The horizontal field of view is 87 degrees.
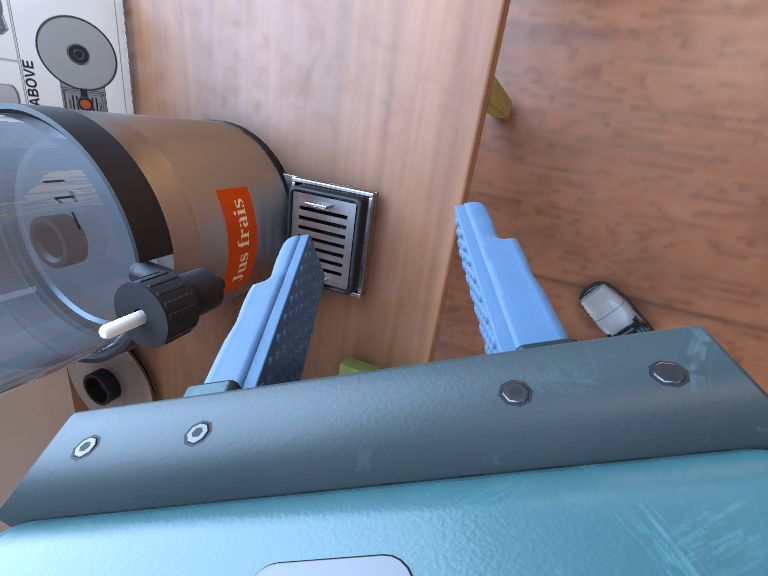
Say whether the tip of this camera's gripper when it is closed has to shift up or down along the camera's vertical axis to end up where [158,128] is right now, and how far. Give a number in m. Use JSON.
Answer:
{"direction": "up", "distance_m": 0.113}

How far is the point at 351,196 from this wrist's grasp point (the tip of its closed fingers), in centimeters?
25.0

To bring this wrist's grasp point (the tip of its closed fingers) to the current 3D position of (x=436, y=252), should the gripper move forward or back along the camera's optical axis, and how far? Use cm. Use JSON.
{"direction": "forward", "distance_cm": 24.8}

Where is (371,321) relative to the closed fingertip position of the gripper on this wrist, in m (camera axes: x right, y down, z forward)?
(-0.015, 0.055, 0.300)

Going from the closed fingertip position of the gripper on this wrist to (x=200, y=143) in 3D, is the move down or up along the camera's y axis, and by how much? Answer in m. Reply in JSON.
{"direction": "up", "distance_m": 0.108}

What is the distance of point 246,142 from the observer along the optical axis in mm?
405

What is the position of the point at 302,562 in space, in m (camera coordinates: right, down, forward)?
(-0.009, 0.031, 0.045)

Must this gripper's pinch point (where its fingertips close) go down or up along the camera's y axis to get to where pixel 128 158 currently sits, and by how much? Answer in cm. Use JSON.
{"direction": "up", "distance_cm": 7.2}

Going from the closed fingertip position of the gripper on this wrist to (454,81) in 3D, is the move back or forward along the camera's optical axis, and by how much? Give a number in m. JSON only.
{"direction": "forward", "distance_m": 0.195}

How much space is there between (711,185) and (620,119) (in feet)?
0.800

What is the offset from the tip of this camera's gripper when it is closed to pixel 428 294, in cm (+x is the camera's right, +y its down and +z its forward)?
(4.5, 2.4, 26.5)

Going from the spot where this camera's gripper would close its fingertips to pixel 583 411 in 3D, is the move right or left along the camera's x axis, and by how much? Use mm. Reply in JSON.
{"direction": "right", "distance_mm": 26}

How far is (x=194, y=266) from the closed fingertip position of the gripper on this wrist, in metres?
0.225

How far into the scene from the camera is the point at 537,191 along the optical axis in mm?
1010

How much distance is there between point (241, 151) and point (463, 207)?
0.315 metres

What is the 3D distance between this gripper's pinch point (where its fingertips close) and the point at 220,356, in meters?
0.074

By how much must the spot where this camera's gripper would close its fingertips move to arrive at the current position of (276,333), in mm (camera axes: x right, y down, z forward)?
(-29, 29, -46)

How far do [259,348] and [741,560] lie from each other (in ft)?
0.299

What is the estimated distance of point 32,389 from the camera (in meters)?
0.815

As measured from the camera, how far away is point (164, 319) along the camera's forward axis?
0.226m
